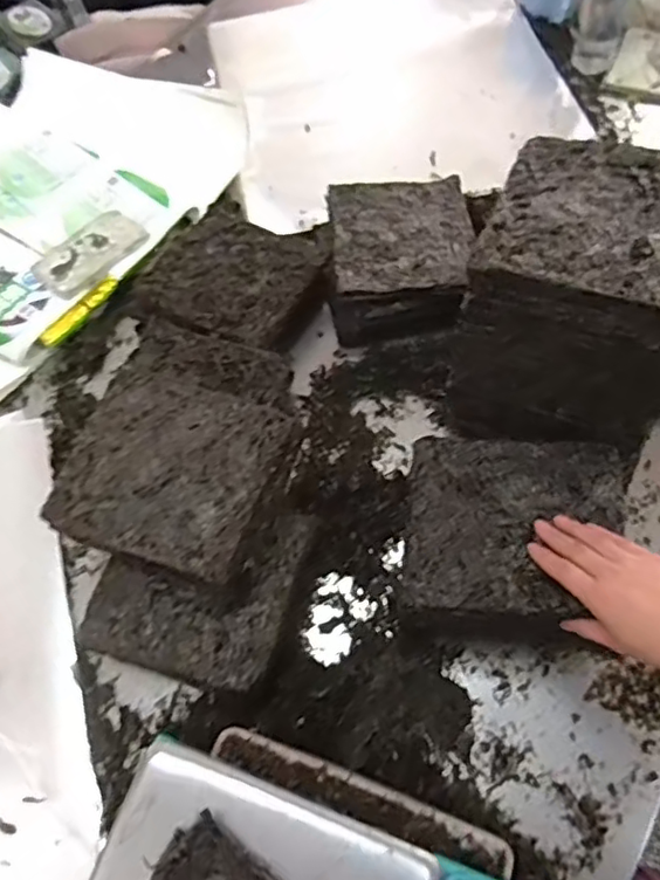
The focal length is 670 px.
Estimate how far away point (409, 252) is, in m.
0.862
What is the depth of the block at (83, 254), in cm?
93.4
